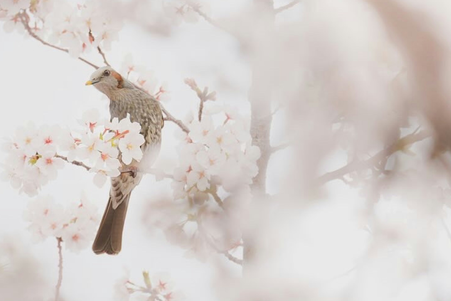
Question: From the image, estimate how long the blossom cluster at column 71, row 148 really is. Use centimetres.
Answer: 16.4 cm.

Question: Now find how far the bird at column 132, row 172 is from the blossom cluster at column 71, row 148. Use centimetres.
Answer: 15.8 cm.

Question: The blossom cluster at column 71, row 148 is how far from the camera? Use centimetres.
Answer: 77.5 cm.

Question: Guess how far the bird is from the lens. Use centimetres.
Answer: 91.1 cm.

